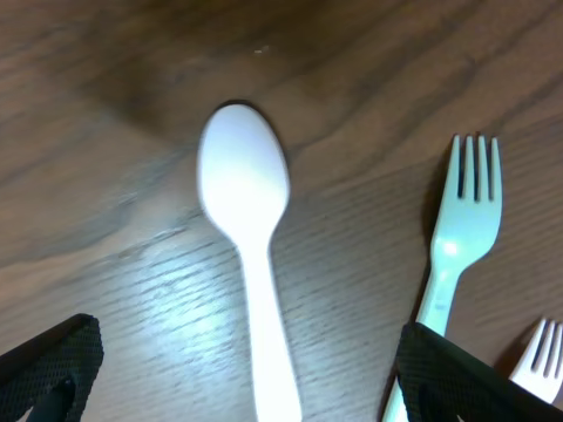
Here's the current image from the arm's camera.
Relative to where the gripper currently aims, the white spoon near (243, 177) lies 0.1cm to the left and 2.1cm up.
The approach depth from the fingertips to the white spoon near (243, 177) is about 6.7cm.
